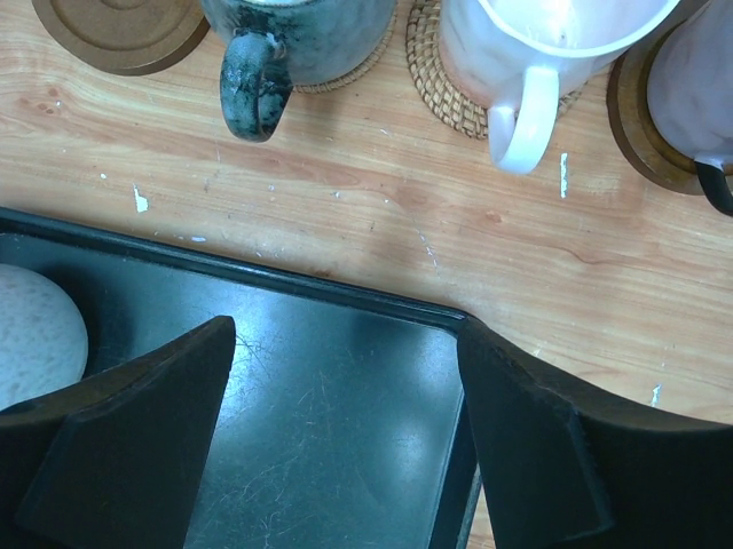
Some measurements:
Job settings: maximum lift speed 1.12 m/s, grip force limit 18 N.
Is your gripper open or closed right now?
It is open.

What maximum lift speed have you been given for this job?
1.12 m/s

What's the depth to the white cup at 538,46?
Along the camera's viewing axis, the white cup at 538,46 is 16.5 centimetres out.

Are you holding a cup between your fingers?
No, there is nothing between my fingers.

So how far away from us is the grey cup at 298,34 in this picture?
The distance between the lens and the grey cup at 298,34 is 18.3 centimetres.

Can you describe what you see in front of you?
I see a scratched dark tray with a rounded pale object at its left side, and a row of cups on coasters on a wood-grain table, with my two dark fingers in the foreground.

